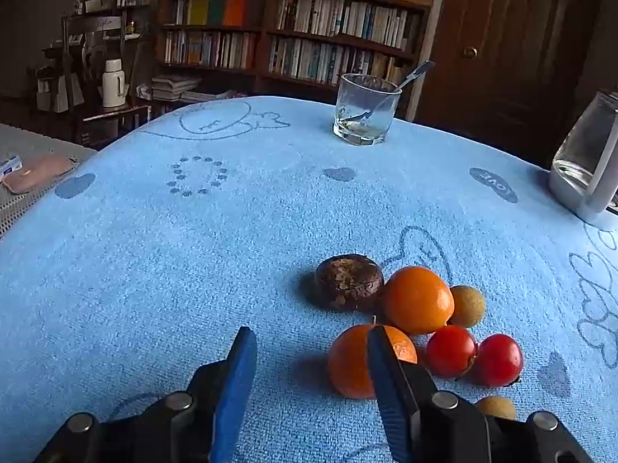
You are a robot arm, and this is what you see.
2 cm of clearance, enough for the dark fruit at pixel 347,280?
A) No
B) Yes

A

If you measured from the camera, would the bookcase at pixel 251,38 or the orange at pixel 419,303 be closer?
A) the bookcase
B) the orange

B

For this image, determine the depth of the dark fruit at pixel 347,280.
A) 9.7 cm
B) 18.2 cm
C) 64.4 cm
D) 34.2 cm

B

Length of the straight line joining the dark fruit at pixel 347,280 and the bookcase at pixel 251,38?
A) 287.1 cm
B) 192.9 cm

B

